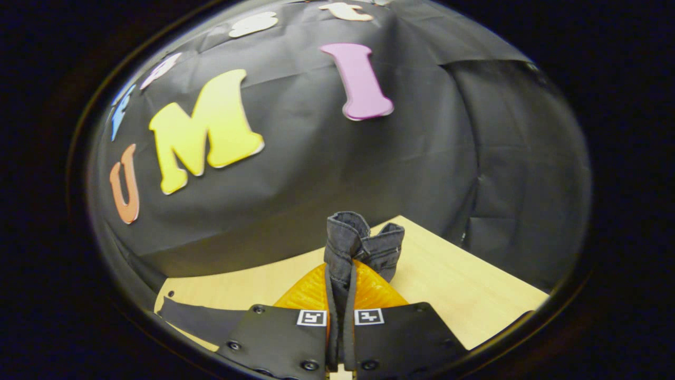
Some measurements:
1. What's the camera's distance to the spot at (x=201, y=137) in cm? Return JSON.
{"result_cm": 30}
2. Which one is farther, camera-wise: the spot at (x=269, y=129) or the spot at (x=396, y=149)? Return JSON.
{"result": "spot at (x=396, y=149)"}
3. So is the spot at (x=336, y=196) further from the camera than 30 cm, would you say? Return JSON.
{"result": true}
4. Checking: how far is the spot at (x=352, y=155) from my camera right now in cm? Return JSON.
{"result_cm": 44}
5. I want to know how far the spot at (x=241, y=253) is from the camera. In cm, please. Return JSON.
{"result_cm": 41}
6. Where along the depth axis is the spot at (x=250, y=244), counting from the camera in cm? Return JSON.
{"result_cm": 41}
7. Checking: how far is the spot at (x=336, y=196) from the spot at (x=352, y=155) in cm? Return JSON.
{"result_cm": 13}
